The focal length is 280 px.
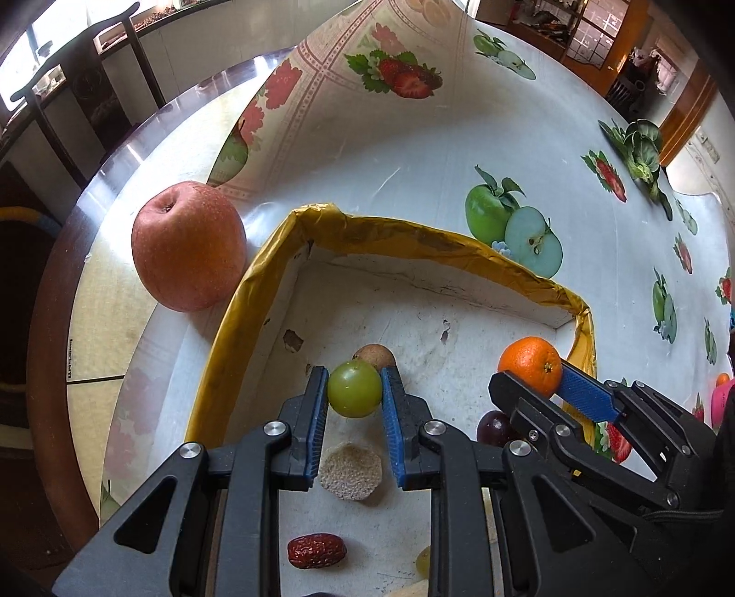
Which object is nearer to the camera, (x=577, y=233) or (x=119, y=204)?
(x=577, y=233)

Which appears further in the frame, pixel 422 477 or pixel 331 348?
pixel 331 348

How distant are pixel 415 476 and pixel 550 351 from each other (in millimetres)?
94

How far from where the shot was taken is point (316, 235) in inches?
5.30

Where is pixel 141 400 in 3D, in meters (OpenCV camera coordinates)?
(-0.128, 0.059, 0.128)

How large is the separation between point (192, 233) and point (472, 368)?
0.538ft

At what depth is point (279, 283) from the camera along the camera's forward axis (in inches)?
5.15

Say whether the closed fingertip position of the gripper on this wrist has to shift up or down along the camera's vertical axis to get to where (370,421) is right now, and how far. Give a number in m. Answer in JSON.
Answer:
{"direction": "down", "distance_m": 0.027}

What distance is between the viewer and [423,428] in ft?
0.257

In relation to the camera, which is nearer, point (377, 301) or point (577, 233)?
point (377, 301)

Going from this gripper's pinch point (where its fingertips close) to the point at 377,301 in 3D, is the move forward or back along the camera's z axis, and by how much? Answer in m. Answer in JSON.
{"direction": "forward", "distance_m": 0.027}

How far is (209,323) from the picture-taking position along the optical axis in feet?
0.512

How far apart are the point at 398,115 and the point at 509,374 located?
0.671 ft

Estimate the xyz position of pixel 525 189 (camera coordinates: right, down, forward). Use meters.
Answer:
(0.138, -0.091, 0.185)

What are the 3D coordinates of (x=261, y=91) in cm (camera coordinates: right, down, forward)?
(-6.4, -14.5, 14.7)

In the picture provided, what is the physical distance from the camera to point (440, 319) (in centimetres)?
15.7

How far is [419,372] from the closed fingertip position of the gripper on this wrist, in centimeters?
4.0

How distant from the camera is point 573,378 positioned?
108 mm

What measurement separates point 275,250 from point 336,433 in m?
0.094

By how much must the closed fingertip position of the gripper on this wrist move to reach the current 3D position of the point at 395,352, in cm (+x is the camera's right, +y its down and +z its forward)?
(2.3, -0.8, 1.9)

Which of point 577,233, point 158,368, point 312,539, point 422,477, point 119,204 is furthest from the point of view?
point 119,204

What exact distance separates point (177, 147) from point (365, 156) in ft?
0.818

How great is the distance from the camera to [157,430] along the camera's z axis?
0.420 ft

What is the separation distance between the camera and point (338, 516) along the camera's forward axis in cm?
11.6

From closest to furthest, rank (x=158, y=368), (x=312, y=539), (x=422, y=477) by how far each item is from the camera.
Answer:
1. (x=422, y=477)
2. (x=312, y=539)
3. (x=158, y=368)

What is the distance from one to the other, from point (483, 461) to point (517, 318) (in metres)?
0.120

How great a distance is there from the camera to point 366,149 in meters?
0.188
